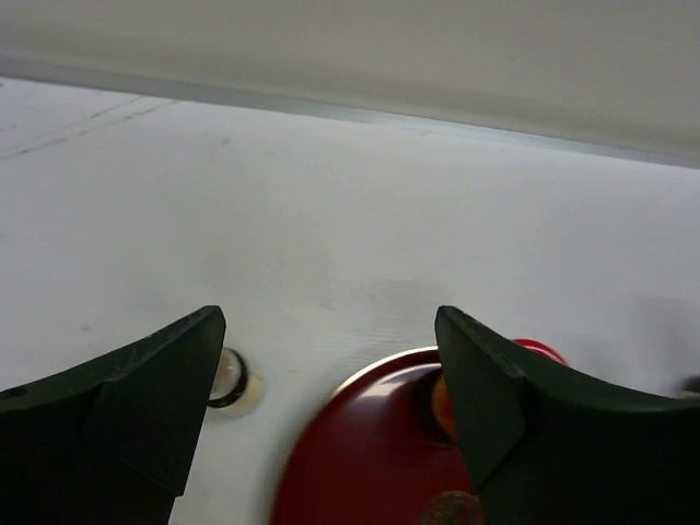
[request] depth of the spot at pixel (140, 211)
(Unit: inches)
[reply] The spot at pixel (140, 211) sits about 16 inches away.
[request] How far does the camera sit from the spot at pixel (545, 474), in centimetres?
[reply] Maybe 7 centimetres.
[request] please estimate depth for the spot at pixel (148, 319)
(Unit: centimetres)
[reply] Around 37 centimetres.
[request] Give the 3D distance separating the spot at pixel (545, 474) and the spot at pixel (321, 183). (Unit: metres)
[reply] ~0.39 metres
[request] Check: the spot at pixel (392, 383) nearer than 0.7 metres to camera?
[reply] Yes
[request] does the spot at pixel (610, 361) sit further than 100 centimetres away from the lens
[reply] No
